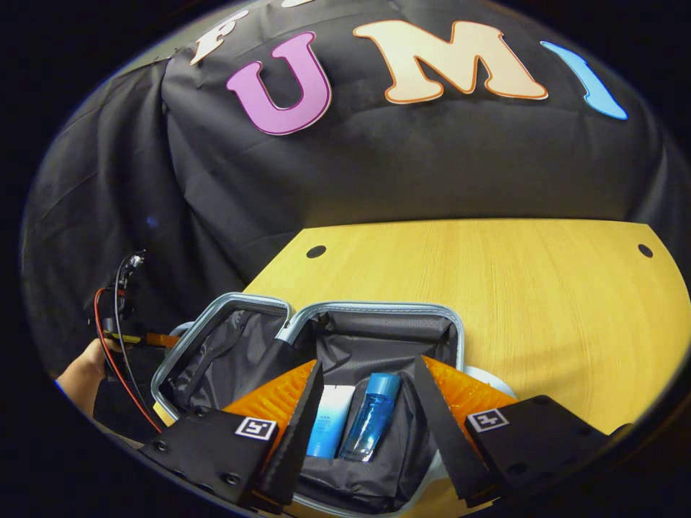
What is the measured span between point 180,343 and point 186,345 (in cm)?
1.4

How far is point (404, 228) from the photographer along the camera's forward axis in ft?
1.831

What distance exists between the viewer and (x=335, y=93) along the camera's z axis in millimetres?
397

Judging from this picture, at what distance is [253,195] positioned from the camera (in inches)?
25.92

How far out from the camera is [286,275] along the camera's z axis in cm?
56.3

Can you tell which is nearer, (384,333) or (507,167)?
(384,333)

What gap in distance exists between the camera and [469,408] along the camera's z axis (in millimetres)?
71

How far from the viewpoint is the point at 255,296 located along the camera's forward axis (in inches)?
15.78

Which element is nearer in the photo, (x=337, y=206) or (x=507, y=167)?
(x=507, y=167)

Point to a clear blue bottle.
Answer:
(371, 417)

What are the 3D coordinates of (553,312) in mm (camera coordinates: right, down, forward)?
(320, 93, 240)

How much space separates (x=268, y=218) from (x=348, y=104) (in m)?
0.459

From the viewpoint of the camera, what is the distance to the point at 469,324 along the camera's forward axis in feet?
0.950

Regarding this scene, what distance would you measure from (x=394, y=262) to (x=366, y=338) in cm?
20.2

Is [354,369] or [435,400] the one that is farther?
[354,369]

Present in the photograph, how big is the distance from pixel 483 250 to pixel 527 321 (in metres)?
0.201

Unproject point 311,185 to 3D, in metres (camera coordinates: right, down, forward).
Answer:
(-0.094, -0.222, 0.587)

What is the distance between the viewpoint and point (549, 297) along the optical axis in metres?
0.264
